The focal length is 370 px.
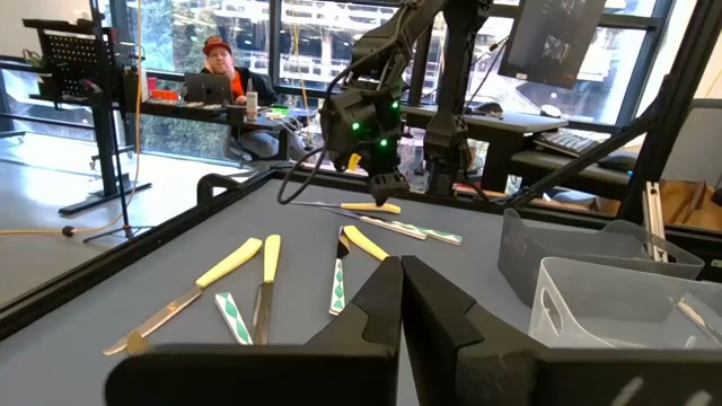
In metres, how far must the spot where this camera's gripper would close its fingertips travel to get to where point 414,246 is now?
0.46

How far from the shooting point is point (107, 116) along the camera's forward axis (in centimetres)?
235.3

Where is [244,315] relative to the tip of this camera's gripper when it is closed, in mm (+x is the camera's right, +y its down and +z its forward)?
(-129, 89, 251)

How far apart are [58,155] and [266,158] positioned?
8.321 ft

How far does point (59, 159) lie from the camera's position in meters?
3.45

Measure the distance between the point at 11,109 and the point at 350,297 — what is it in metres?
4.78

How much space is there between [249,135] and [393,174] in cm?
201.2

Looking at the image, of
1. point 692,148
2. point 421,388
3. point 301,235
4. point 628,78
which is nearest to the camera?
point 421,388

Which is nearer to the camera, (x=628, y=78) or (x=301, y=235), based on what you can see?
(x=301, y=235)

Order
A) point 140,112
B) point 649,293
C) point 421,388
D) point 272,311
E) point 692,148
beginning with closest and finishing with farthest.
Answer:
point 421,388
point 272,311
point 649,293
point 692,148
point 140,112

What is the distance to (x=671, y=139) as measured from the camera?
0.67 metres

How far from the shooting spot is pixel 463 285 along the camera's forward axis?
0.47m

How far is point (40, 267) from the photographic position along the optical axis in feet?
6.15

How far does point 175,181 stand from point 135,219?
0.93 m

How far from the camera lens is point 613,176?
0.90 m

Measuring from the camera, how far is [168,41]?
3.45 meters

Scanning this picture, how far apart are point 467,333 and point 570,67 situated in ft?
4.87

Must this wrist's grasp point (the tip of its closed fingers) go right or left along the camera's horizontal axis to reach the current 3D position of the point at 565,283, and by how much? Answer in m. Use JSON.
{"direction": "right", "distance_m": 0.210}

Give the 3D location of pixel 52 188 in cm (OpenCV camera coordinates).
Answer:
(-246.6, -13.8, 285.5)

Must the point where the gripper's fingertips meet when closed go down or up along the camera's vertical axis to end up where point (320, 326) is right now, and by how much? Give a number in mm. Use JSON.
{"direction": "down", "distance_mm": 99}

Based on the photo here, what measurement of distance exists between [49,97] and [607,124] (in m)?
4.42

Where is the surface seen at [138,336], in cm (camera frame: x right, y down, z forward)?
(-19.7, 11.3, 31.4)

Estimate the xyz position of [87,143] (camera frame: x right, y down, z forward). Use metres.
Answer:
(-2.706, -0.611, 3.530)

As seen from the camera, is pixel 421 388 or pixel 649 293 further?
pixel 649 293

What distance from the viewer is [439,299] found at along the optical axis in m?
0.08

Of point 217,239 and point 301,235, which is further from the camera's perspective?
point 301,235

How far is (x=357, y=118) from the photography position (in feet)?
1.69
